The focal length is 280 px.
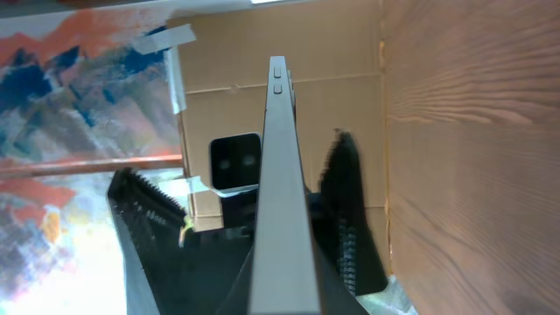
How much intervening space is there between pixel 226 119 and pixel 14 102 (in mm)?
743

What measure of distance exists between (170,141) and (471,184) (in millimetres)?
796

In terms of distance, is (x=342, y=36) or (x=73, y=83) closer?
(x=342, y=36)

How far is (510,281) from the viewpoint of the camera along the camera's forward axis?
0.333 metres

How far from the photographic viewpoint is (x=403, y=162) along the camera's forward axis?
2.203 feet

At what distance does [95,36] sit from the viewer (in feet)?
2.932

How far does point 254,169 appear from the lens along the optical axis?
201mm

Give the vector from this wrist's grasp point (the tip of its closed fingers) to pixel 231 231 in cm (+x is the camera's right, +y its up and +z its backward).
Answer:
(-2.9, -1.2, -8.3)

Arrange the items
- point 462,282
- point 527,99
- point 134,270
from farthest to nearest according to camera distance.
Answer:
point 462,282
point 527,99
point 134,270

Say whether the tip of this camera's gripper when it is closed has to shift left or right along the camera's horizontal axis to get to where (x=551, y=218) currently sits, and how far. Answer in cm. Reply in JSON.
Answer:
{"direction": "right", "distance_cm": 26.4}

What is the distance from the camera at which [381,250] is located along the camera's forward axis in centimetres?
83.7

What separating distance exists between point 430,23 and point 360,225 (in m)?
0.512

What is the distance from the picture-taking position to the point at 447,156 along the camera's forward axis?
1.519 ft

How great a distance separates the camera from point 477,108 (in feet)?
1.234

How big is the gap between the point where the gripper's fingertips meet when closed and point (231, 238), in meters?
0.088

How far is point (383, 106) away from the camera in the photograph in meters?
0.792

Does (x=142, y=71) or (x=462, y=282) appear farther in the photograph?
(x=142, y=71)

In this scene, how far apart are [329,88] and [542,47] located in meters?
0.555

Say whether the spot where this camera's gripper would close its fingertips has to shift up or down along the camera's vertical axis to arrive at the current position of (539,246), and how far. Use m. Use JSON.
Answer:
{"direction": "down", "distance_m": 0.057}

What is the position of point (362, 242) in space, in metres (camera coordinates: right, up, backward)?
(0.036, -0.036, -0.119)

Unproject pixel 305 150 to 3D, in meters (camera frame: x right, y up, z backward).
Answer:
(0.083, 0.015, -0.837)

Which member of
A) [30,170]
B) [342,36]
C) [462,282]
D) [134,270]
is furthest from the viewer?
[30,170]

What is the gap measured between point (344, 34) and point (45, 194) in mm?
1115

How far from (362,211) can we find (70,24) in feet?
3.745

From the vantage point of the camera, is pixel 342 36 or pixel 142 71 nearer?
pixel 342 36

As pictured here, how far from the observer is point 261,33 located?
82.0cm

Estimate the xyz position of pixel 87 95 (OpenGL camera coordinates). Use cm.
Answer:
(-62.2, 19.7, -92.0)
